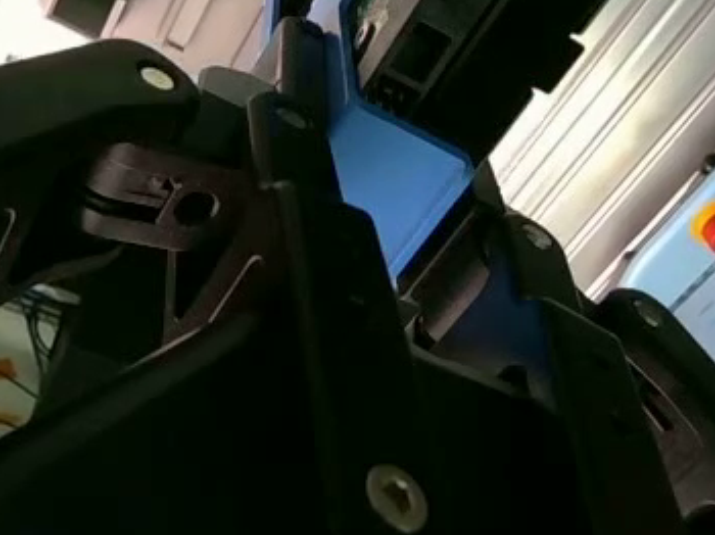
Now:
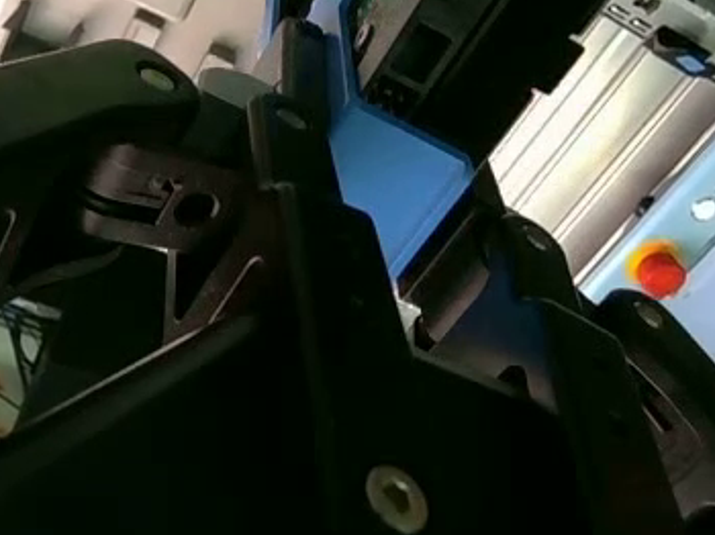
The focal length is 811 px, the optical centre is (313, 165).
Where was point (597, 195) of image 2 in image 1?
[660, 153]
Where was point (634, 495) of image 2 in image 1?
on the gripper
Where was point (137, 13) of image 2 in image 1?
out of view
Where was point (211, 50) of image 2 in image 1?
out of view
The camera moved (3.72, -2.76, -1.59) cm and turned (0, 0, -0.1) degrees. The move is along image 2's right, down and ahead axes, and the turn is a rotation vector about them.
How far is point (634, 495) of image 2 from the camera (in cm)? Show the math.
Same point in image 1: it moves with the camera, so can't triangulate
Depth by eye ≈ 8.0 cm
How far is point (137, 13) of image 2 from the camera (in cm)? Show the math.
Same point in image 1: out of view, so can't triangulate
Depth by eye ≈ 46.7 cm
